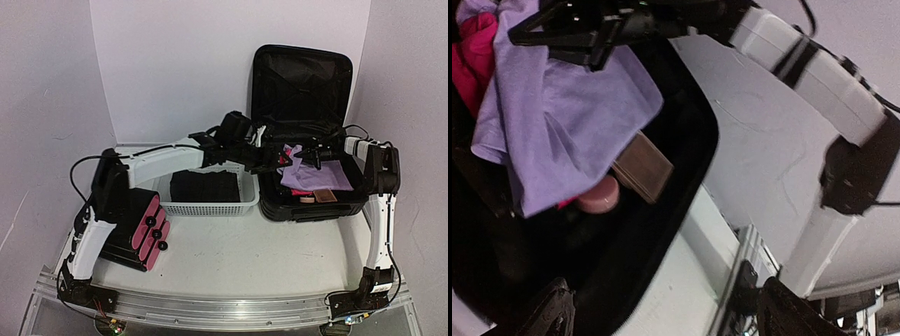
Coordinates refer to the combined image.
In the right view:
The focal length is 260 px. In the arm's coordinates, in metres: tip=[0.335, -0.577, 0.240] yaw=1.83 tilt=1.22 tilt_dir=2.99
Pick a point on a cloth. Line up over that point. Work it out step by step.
Cloth: pixel (560, 126)
Where the gripper would land: (525, 292)
Error right in the picture ~ -0.019 m, ignoring height (the point only appears right of the landing spot because of the viewpoint)
Error up in the picture ~ 0.146 m
Picture right, in the arm's axes = (cos(yaw), sin(yaw)) = (cos(1.83), sin(1.83)) = (-0.256, 0.967)
Picture up, in the arm's axes = (-sin(yaw), cos(yaw)) = (-0.967, -0.256)
Move = error right * picture right + error up * picture up = -0.019 * (-0.256, 0.967) + 0.146 * (-0.967, -0.256) = (-0.136, -0.056) m
Target = tip + move = (0.335, -0.577) + (-0.136, -0.056) = (0.199, -0.633) m
Length of the move = sqrt((-0.136)**2 + (-0.056)**2) = 0.147 m
Lined up to begin with (within 0.02 m)? 0.147 >= 0.02, so no
